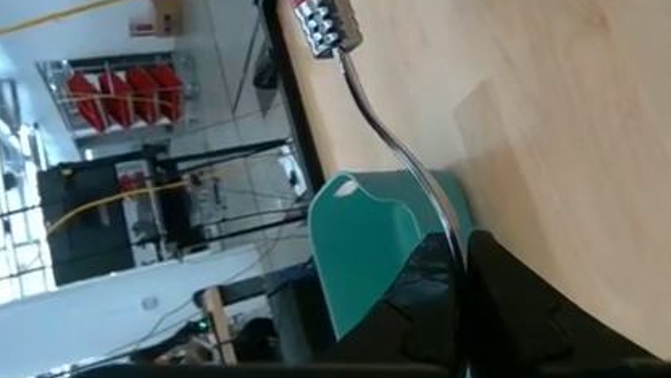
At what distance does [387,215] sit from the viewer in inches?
17.80

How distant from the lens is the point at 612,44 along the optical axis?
0.220 metres

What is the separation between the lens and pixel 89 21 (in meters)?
5.247

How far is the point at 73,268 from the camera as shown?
279.9cm

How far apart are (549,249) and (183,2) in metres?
5.951

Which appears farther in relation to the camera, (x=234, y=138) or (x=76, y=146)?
(x=76, y=146)

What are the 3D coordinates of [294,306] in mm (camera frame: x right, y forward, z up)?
(-192, 2623, -571)

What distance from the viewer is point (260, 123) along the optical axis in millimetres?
4223

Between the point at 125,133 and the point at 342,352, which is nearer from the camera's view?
the point at 342,352

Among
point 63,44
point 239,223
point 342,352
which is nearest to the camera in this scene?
point 342,352

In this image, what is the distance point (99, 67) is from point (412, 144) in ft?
18.210

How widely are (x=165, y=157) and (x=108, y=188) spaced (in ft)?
1.219

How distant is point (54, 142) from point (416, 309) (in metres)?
5.928

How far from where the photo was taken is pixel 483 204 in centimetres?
33.9

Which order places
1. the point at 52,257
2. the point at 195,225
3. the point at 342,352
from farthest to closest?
the point at 195,225 → the point at 52,257 → the point at 342,352

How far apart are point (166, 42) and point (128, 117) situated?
0.863m

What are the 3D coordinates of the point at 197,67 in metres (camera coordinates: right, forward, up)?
(-1.399, 5.554, 1.258)

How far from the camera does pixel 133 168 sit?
2.984 metres

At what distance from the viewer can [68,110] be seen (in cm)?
528.5

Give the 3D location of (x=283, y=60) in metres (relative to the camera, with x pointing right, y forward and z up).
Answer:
(-0.065, 0.672, 0.163)

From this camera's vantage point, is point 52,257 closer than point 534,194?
No

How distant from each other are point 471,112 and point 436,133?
0.048 m

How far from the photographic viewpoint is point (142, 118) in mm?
5434
